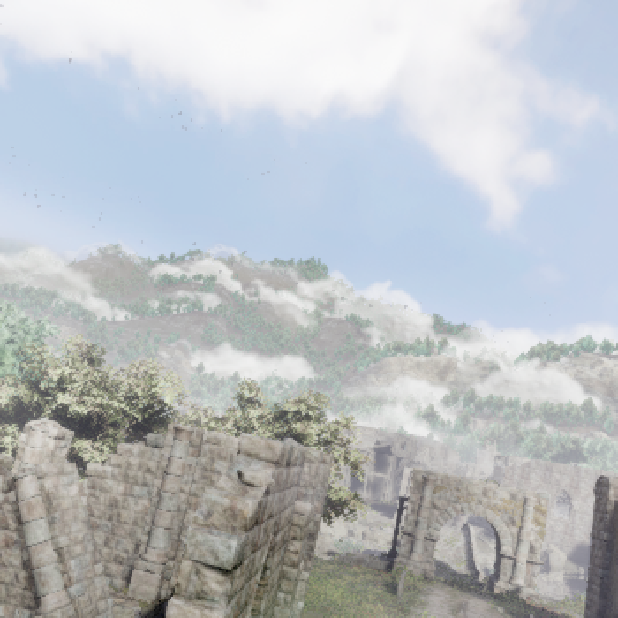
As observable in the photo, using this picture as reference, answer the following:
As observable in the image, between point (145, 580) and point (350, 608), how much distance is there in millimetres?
8347

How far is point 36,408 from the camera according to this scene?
27.3 m

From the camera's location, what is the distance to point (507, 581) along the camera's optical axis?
2977 cm

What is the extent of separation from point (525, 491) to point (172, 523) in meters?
21.3

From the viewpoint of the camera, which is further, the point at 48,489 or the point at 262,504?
the point at 48,489

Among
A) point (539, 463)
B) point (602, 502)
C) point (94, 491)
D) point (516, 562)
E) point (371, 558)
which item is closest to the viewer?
point (94, 491)

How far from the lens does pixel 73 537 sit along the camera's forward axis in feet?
47.7

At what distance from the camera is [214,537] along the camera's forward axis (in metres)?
7.31

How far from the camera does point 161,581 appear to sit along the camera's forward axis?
18140 millimetres

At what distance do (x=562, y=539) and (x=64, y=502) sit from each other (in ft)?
189

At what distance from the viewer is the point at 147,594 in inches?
699

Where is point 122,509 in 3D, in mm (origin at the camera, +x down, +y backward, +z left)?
(7361, -19370, 6709)

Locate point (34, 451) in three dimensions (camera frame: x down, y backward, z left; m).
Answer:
(5.30, -19.71, 9.93)

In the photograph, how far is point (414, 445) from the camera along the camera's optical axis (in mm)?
73965

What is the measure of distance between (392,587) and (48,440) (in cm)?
1778

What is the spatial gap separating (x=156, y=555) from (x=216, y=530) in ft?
41.9

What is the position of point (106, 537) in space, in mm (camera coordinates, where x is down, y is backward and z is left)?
(8328, -19120, 7247)

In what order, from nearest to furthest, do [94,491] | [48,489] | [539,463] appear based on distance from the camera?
[48,489]
[94,491]
[539,463]

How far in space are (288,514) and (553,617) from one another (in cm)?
2045

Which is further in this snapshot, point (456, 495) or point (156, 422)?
point (456, 495)

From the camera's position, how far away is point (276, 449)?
9.75 metres

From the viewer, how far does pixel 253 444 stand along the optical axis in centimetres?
983

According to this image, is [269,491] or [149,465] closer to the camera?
[269,491]
